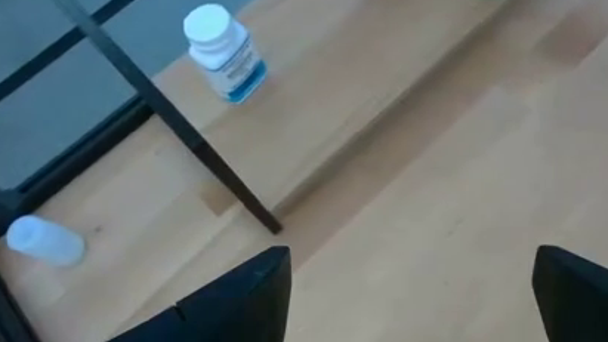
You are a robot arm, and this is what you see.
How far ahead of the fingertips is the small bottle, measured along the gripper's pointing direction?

Approximately 278 mm

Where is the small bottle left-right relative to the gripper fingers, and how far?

Left by 295 mm

